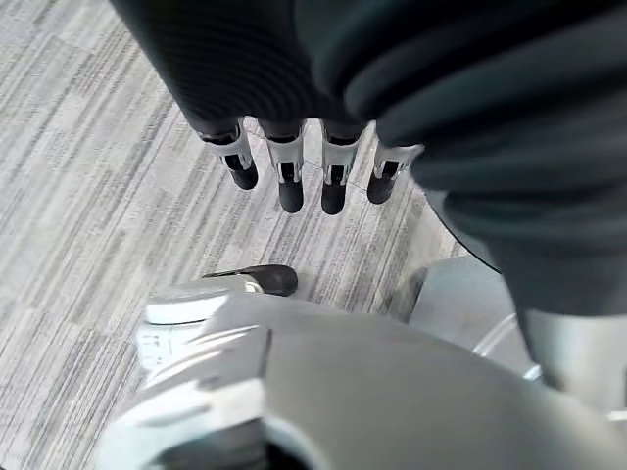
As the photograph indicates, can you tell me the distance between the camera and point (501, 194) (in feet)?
0.235

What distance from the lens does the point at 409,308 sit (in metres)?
0.605

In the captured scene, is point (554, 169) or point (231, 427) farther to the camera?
point (231, 427)

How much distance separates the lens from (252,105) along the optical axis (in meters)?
0.084

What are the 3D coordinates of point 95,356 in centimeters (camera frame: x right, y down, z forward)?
(-36.8, 17.0, 50.1)

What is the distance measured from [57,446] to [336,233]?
0.579 m

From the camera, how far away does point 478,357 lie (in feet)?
0.364

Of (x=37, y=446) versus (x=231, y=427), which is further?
(x=37, y=446)

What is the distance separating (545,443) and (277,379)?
7.4cm

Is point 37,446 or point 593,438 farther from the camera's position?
point 37,446

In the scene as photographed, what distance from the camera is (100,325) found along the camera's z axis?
0.506 meters

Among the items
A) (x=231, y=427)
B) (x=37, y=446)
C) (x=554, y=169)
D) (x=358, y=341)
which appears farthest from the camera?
(x=37, y=446)

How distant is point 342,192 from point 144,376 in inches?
20.47

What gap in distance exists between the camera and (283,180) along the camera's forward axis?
15.9 centimetres

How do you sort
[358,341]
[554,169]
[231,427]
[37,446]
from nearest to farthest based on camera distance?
[554,169] → [231,427] → [358,341] → [37,446]

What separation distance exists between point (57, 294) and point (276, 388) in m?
0.581

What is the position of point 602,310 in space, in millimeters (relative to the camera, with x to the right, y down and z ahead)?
(76, 16, 82)

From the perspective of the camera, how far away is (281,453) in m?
0.079

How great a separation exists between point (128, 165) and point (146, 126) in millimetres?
77

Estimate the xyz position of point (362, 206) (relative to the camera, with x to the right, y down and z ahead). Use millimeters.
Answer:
(85, -94, 607)

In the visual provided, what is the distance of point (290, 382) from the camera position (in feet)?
0.310

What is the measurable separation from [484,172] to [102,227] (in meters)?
0.608

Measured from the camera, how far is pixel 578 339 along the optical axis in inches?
3.59
